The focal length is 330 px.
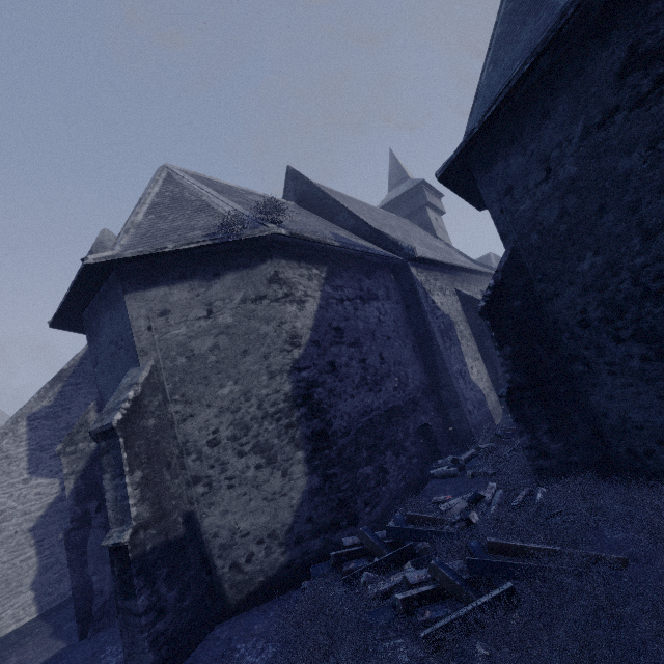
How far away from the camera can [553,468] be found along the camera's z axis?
6.55 m

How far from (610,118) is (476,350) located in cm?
1077

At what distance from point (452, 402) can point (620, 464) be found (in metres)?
5.56

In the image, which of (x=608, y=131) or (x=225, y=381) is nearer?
(x=608, y=131)

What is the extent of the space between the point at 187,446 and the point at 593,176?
27.9ft

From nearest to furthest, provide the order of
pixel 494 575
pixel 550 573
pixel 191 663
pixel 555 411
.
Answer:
1. pixel 550 573
2. pixel 494 575
3. pixel 191 663
4. pixel 555 411

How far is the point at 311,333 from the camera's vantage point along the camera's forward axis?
7.83 metres

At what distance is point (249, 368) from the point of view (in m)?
7.15

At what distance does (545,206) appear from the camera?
598cm

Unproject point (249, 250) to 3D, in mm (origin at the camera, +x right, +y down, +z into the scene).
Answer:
(-1908, -1884, 7680)

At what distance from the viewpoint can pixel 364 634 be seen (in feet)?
14.2

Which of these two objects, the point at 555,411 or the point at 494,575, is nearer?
the point at 494,575

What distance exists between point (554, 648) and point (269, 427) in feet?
17.1

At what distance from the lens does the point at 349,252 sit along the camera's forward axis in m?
10.5

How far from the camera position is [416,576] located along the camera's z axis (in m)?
4.85

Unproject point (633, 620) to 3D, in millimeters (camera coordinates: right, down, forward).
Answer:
(3080, 2953, 3393)

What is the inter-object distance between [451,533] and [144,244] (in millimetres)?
8589

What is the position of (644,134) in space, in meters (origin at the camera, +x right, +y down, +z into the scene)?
(4.09, -2.58, 4.34)

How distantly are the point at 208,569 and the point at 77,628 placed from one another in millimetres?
3793

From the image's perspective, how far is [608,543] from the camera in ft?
16.3

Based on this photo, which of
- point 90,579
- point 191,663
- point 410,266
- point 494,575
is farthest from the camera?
point 410,266

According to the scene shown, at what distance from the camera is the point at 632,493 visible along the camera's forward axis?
521cm

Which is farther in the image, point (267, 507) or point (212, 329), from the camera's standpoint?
point (212, 329)
